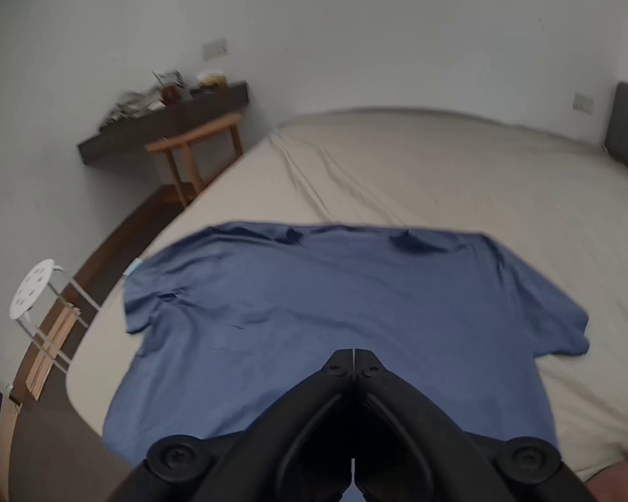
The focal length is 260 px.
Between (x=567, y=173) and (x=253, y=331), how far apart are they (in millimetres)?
1033

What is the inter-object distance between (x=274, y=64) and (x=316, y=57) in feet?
0.775

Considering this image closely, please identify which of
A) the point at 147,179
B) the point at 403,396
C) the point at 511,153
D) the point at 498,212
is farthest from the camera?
the point at 147,179

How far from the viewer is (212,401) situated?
0.250 metres

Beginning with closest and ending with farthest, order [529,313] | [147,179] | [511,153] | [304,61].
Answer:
[529,313]
[511,153]
[304,61]
[147,179]

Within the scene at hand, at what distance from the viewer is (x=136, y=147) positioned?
96.5 cm

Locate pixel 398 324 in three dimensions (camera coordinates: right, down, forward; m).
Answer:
(0.102, 0.091, 0.296)

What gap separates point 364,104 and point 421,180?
876mm

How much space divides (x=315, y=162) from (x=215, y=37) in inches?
46.57

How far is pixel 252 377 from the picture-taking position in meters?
0.271

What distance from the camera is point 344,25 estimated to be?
3.093ft

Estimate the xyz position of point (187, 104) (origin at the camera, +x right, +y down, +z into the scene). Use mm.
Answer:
(-537, -582, 870)

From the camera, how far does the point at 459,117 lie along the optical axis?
106.4 cm

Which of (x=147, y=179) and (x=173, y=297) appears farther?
(x=147, y=179)

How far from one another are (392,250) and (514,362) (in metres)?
0.243

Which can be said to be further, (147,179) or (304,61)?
(147,179)

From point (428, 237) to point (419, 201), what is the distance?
14.2 centimetres

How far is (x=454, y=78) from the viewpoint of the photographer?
38.37 inches

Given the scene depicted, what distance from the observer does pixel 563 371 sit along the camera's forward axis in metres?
0.185

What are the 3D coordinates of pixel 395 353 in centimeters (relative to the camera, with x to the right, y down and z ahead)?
(9.0, 11.9, 26.8)

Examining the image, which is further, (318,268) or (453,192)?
(453,192)

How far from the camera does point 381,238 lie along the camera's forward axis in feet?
1.370

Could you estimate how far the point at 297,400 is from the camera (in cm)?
7.3
